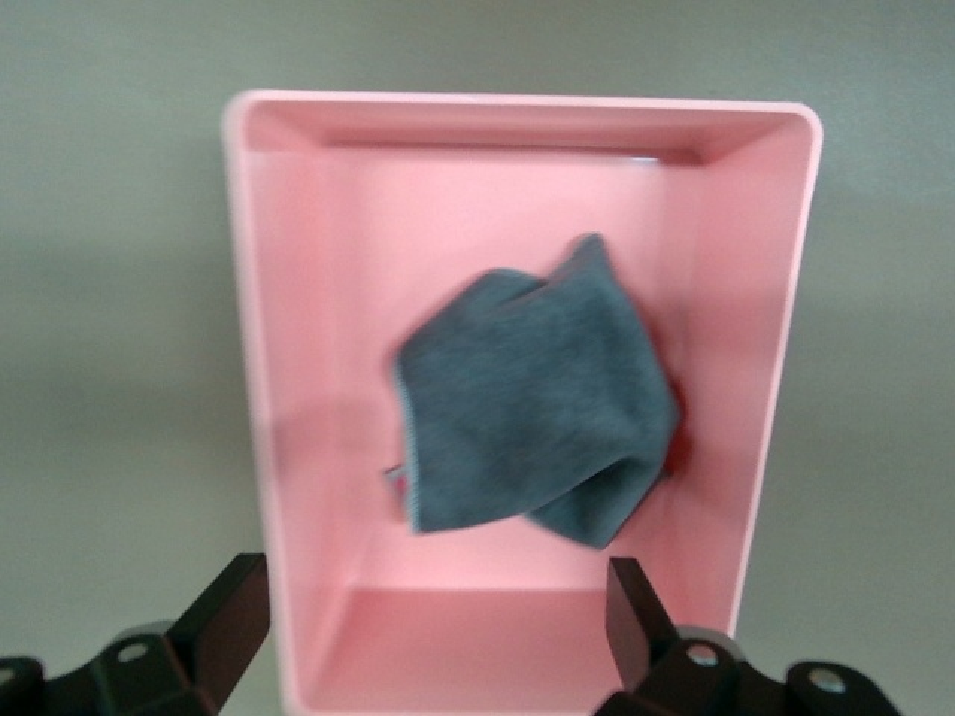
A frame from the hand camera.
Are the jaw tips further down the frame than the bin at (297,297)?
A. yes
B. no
A
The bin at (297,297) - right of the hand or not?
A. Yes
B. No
B
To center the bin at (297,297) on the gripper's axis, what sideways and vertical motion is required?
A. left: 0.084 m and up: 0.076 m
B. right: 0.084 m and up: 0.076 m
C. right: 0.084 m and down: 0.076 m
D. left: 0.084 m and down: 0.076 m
A
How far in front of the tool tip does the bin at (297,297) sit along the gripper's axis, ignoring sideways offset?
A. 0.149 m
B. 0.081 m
A
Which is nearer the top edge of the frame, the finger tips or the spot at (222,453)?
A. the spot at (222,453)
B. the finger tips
A
